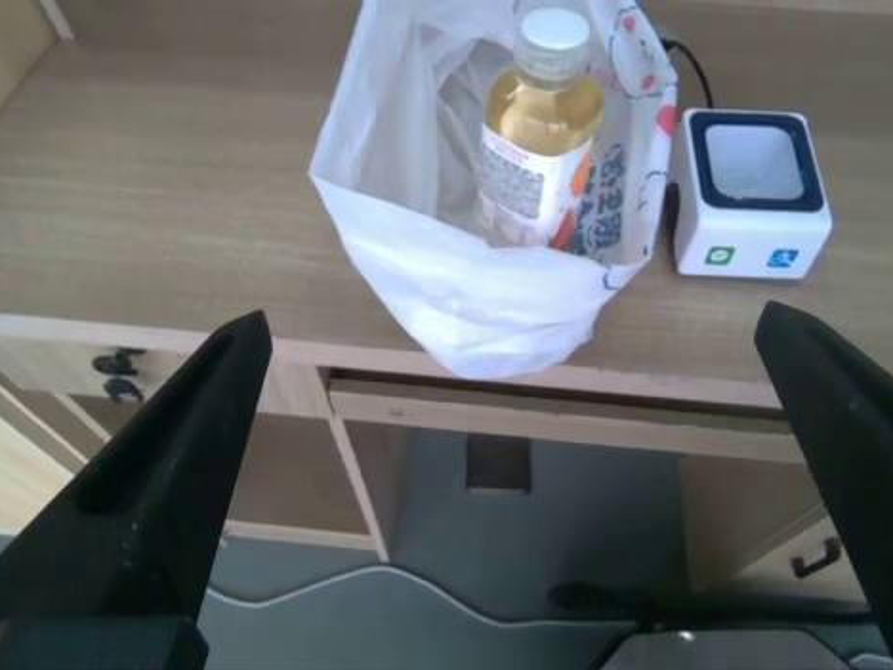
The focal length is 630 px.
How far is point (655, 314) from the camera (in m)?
0.435
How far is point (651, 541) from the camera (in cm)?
104.2
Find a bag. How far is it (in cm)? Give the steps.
Pixel: (497, 306)
Opposite edges: (317, 188), (663, 188)
Span in pixels = 663 - 317 = 346 px
Physical span ~ 21.1 cm
Depth = focal length * physical span / span in pixels = 630 * 21.1 / 346 = 38.4 cm
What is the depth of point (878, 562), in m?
0.092
